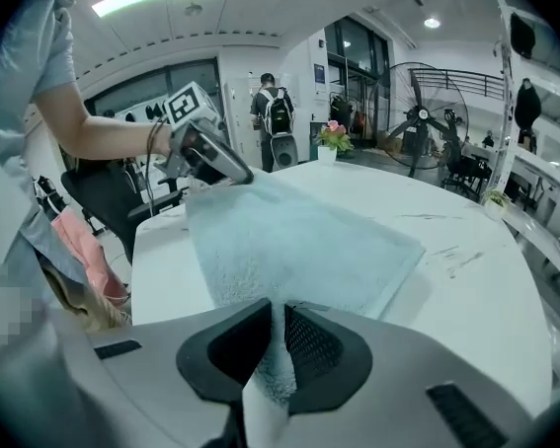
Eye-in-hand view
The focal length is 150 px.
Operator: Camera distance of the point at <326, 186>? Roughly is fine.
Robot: 0.35 metres.
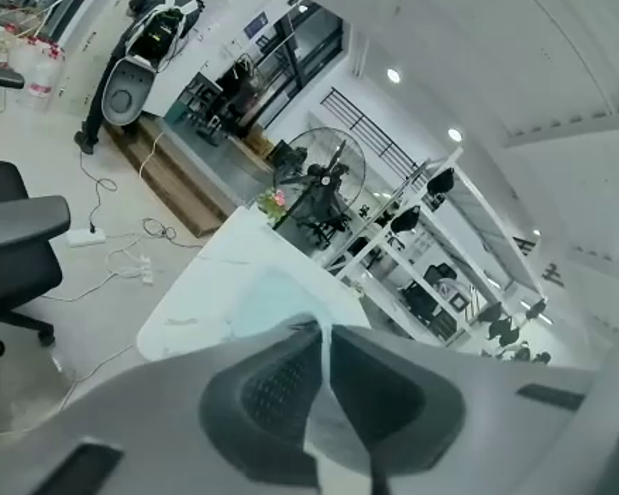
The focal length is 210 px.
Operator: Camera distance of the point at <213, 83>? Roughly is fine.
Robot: 2.50 metres.
